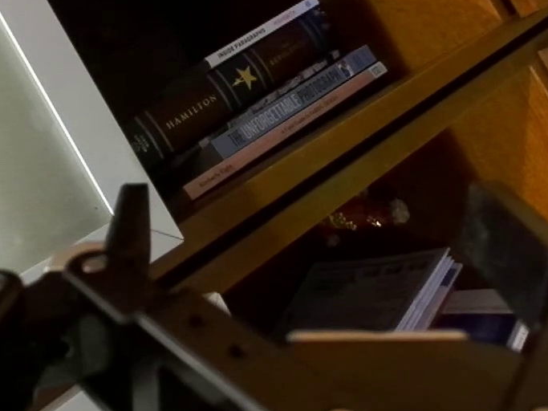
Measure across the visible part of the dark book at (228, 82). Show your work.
Actual size: about 4.3 cm
Opposite edges: (217, 66), (245, 107)
Size in the image = sqrt((245 - 217)^2 + (107 - 66)^2) = 50 px
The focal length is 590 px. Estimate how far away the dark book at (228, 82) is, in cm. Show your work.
Distance = focal length * actual size / size in the image = 590 * 4.3 / 50 = 50.7 cm
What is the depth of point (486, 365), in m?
0.09
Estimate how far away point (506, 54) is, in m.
0.45
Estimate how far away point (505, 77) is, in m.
0.44
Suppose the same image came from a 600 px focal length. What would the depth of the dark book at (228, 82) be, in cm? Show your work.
Distance = focal length * actual size / size in the image = 600 * 4.3 / 50 = 51.6 cm
